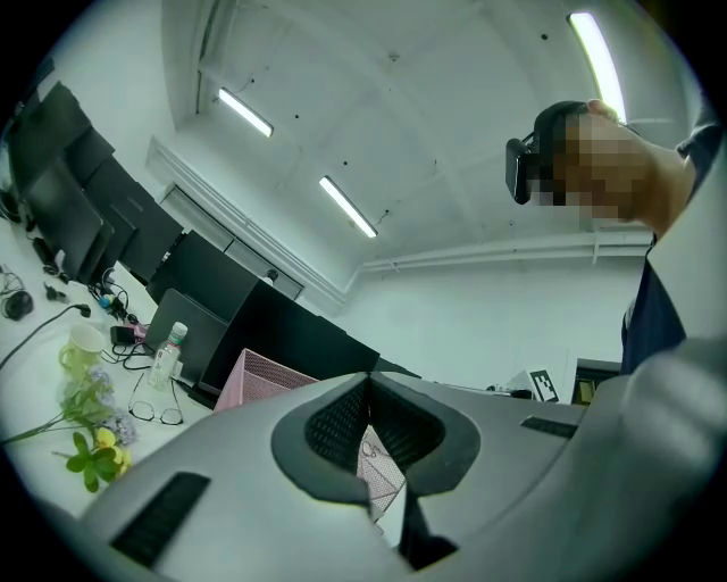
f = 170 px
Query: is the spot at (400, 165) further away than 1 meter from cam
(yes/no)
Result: Yes
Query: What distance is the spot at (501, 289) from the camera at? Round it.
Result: It's roughly 1.9 meters from the lens.
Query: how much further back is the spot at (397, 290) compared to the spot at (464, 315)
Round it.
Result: Around 1.0 meters, I think.
